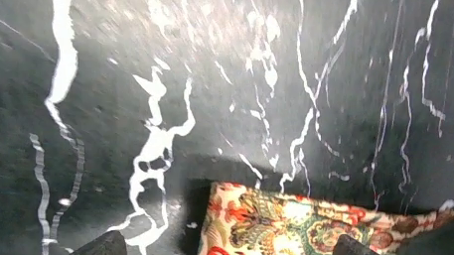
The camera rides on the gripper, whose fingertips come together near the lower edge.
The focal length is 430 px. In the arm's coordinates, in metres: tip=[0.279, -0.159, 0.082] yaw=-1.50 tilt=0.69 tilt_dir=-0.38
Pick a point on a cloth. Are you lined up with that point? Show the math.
Cloth: at (269, 232)
Going straight down, the gripper lands at: (184, 195)
Offset right in the image ≈ 0.027 m
Offset up in the image ≈ -0.008 m
Image right, in the arm's axes = (cos(yaw), sin(yaw)) = (cos(-1.50), sin(-1.50)) = (0.071, -0.997)
Image up, in the arm's axes = (-sin(yaw), cos(yaw)) = (0.997, 0.071)
Move = offset right × image right + offset up × image up = 0.027 × (0.071, -0.997) + (-0.008) × (0.997, 0.071) = (-0.006, -0.027) m
Target = tip + move = (0.279, -0.159) + (-0.006, -0.027) = (0.273, -0.186) m
Distance to move = √((-0.006)² + (-0.027)²) = 0.028 m
Lined up (within 0.02 m)? 0.028 ≥ 0.02, so no
